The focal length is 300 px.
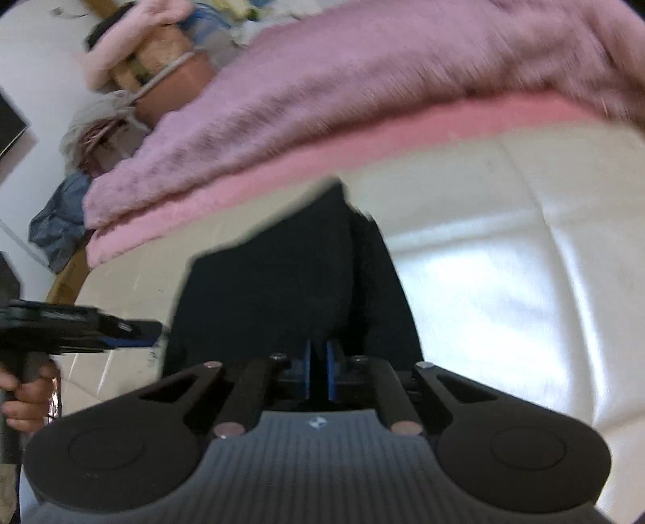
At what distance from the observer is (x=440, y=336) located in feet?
0.633

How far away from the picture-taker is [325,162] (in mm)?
389

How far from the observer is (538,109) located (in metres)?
0.261

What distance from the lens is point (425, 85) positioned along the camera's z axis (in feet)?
1.092

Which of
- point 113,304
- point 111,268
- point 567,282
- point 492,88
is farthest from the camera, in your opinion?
point 111,268

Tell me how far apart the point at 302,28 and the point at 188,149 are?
49.45 inches

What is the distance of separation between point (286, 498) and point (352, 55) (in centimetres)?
48.0

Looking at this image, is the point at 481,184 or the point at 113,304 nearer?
the point at 481,184

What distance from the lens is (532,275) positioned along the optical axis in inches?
7.07

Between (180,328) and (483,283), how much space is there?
0.279 m

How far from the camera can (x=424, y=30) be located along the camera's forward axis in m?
0.319

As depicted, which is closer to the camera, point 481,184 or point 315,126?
point 481,184

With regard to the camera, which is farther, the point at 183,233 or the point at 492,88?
the point at 183,233

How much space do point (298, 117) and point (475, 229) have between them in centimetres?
30.3

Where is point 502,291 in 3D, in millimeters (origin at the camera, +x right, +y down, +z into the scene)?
(133, 14, 187)

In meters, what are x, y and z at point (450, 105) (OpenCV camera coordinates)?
(0.182, -0.226, 0.336)

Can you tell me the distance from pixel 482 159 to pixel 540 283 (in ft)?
0.505

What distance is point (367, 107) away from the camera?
369 millimetres

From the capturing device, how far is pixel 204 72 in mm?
1673

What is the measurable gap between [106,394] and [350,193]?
44.9 cm

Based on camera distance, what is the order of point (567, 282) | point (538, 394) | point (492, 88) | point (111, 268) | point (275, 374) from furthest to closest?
point (111, 268), point (492, 88), point (567, 282), point (538, 394), point (275, 374)

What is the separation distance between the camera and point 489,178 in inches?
9.71

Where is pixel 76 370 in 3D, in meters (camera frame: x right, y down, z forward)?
(-0.487, 0.200, 0.438)
